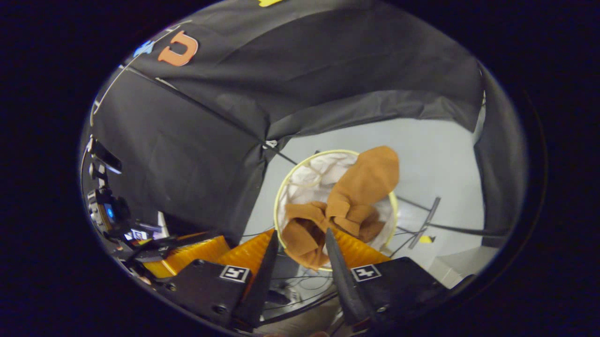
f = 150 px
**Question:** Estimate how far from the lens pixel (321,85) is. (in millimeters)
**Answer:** about 696 millimeters

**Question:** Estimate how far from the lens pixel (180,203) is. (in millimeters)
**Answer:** about 837 millimeters

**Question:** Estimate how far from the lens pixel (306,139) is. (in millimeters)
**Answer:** about 1137 millimeters

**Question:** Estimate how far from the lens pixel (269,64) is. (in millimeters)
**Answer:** about 536 millimeters

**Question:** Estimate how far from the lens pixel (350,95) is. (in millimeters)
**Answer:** about 754 millimeters

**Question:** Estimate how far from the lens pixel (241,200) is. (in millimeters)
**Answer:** about 1242 millimeters

